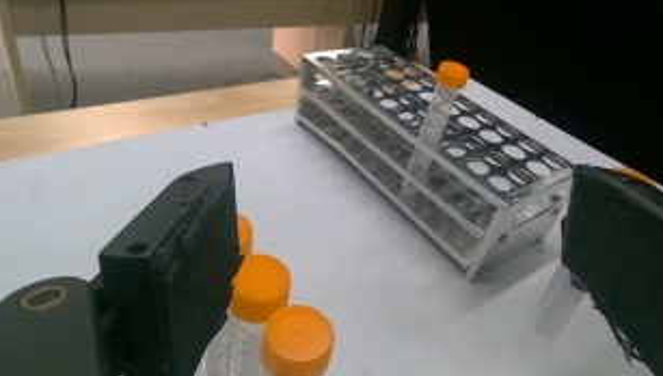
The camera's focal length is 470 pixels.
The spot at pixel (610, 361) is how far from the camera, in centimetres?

29.8 cm

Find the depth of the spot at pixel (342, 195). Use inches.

15.7 in

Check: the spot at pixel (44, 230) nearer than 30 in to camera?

Yes

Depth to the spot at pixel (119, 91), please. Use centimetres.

189.5 cm

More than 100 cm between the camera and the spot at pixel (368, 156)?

No

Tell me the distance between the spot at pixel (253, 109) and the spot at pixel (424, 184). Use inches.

10.0 in

